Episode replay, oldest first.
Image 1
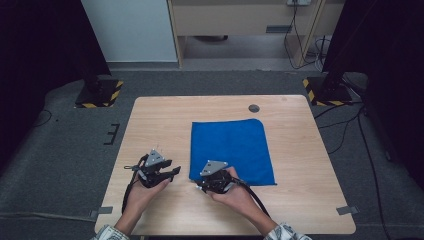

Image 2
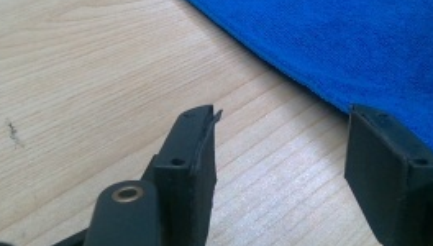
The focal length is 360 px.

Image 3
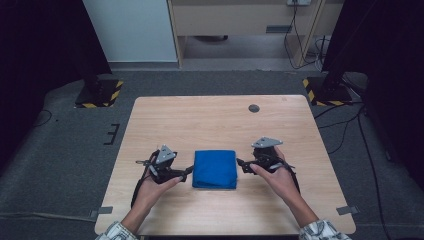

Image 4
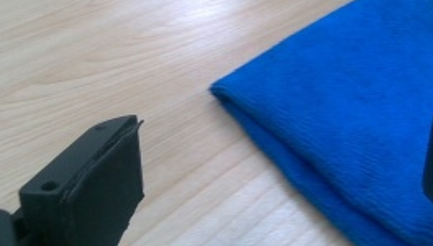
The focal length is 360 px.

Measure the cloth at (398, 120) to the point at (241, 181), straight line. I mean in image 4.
About 8.2 cm
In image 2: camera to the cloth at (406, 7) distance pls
About 21.1 cm
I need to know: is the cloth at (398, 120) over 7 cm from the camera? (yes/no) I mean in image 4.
Yes
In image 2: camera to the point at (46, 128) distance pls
About 17.1 cm
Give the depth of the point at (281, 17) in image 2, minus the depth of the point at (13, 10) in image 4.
-4.3 cm
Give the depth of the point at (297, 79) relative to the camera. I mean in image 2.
About 17.9 cm
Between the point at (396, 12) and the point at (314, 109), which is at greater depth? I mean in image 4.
The point at (396, 12)
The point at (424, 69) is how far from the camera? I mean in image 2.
About 18.5 cm
